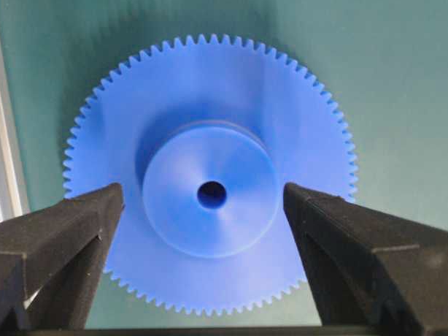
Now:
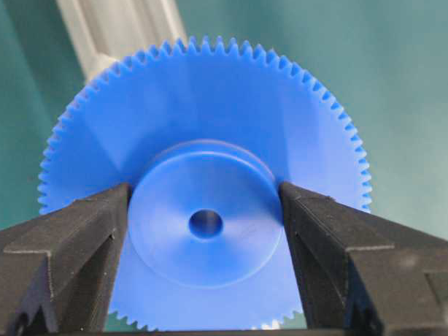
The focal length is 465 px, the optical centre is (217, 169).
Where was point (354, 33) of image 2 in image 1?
out of view
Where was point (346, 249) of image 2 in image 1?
on the gripper
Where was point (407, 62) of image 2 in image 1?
out of view
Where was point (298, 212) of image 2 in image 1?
on the gripper
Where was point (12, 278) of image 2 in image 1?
on the gripper
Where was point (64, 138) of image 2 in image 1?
moved
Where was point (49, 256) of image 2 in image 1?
on the gripper
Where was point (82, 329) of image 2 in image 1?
on the gripper
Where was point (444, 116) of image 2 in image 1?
out of view
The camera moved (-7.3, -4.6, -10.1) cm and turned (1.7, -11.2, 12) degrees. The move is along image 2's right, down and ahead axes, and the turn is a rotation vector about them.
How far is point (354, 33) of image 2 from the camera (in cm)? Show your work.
In image 1: out of view, so can't triangulate
Estimated depth ≈ 25.6 cm
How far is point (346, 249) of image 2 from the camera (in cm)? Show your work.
In image 1: it moves with the camera, so can't triangulate
Estimated depth ≈ 10.1 cm
